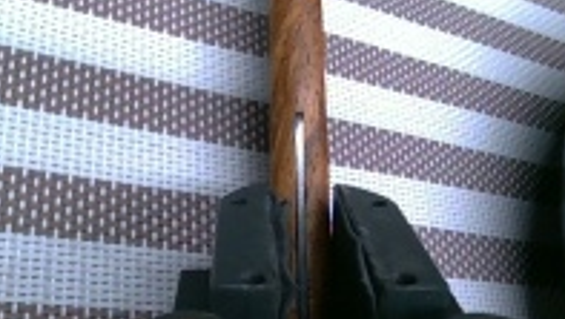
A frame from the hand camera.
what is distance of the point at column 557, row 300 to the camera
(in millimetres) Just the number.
152
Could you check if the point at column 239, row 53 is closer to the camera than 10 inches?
Yep.
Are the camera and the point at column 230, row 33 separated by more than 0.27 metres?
Nope.
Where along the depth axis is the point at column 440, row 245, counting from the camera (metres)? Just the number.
0.140
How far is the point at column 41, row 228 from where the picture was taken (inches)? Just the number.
3.9
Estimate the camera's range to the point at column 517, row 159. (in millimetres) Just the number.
165
